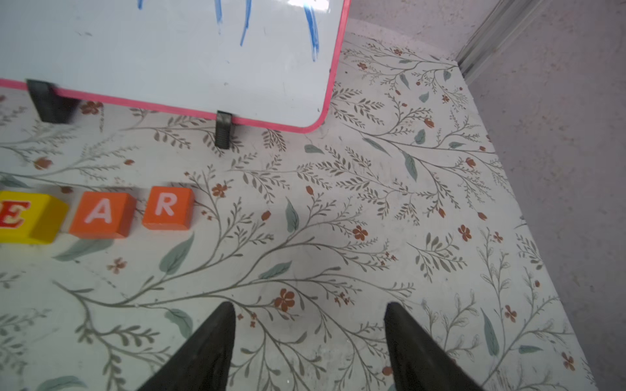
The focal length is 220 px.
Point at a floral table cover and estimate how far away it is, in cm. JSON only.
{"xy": [359, 215], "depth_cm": 22.4}
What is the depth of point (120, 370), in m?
0.137
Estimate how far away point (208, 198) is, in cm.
19.7
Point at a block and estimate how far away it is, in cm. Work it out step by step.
Pixel: (103, 219)
Edges: (102, 238), (103, 192)
Size in pixels = √((103 − 102)² + (238 − 192)²) = 46 px
Real size ≈ 3.2 cm
Distance from the camera = focal length × real size / size in pixels = 220 × 3.2 / 46 = 15.3 cm
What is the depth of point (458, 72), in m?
0.397
